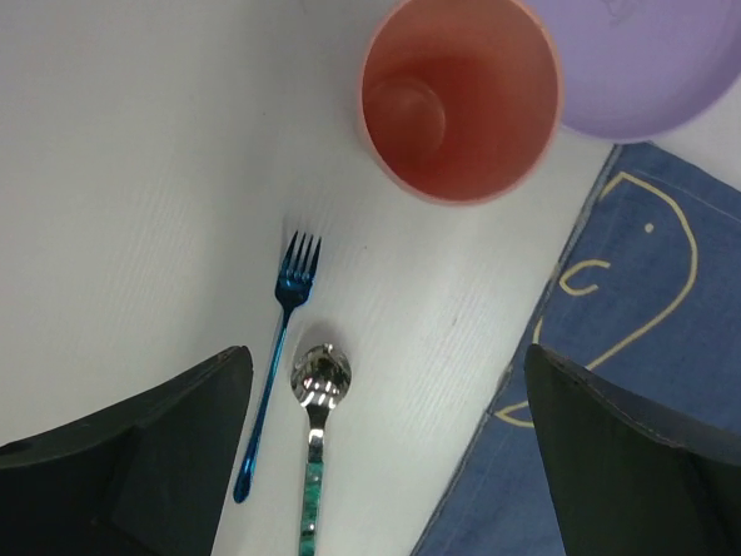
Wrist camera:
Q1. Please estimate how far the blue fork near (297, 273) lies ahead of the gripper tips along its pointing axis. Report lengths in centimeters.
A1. 14.1

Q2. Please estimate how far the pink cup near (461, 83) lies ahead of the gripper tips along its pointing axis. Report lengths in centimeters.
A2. 18.9

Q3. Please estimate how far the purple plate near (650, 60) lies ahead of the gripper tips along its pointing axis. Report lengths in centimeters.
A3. 25.3

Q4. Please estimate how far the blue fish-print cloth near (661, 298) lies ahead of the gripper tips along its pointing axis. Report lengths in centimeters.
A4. 16.1

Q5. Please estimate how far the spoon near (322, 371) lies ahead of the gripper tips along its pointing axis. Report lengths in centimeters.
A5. 8.9

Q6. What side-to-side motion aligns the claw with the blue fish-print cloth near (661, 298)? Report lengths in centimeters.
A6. right by 21.3

